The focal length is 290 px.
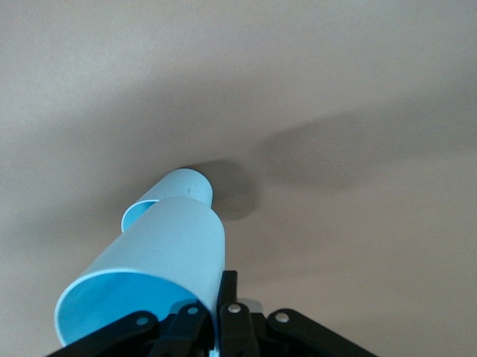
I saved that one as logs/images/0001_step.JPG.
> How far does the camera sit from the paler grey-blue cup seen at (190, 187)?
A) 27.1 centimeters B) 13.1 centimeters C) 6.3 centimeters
A) 27.1 centimeters
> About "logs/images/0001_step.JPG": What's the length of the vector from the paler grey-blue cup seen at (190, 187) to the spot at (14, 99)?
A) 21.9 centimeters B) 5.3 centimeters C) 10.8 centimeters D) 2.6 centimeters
A) 21.9 centimeters
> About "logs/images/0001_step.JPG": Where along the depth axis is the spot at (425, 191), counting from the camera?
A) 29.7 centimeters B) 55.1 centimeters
A) 29.7 centimeters
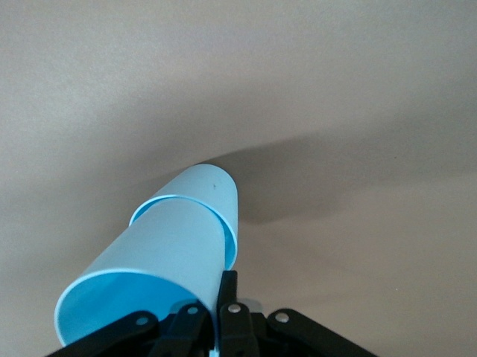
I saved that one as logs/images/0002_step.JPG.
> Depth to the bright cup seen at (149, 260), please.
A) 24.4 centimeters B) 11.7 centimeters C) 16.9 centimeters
B) 11.7 centimeters
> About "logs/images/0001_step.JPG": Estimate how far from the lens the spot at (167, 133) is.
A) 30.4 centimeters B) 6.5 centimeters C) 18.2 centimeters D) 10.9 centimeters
A) 30.4 centimeters
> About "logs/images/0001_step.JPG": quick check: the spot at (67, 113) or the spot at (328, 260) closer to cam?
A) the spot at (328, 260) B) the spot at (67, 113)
B) the spot at (67, 113)
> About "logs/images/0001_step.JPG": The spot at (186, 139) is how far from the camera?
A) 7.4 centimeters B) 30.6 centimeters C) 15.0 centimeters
B) 30.6 centimeters
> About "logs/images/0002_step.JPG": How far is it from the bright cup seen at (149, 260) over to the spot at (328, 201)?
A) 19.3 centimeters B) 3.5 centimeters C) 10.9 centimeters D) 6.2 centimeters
A) 19.3 centimeters
